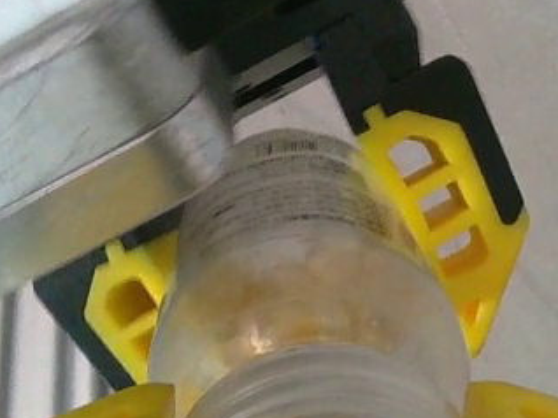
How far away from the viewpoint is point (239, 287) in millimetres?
95

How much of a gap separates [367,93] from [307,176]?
2.7cm

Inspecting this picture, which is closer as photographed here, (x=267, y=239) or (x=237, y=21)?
(x=237, y=21)

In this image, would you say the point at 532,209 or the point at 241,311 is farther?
the point at 532,209

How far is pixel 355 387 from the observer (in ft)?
0.238

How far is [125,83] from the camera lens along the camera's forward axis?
0.070 m

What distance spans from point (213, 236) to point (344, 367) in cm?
3.7

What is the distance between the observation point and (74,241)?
78mm

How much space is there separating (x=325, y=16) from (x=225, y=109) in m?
0.047

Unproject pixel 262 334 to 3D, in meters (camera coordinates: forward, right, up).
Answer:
(0.087, -0.002, -0.015)

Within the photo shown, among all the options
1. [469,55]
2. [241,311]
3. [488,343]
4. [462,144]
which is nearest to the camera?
[241,311]

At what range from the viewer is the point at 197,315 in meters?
0.096

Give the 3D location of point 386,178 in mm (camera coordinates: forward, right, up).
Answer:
(137, 21, 6)

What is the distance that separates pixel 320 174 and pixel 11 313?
0.287m

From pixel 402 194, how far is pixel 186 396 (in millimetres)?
68

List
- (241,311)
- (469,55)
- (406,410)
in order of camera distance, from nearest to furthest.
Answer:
1. (406,410)
2. (241,311)
3. (469,55)

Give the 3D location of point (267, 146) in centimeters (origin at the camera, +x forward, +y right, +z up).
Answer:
(12.2, -0.2, 1.1)

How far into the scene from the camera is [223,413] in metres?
0.073

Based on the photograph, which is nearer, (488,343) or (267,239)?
(267,239)

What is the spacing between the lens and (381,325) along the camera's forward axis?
0.091m

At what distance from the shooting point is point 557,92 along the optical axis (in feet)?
1.180

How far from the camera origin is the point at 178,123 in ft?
0.241

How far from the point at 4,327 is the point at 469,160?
290 mm
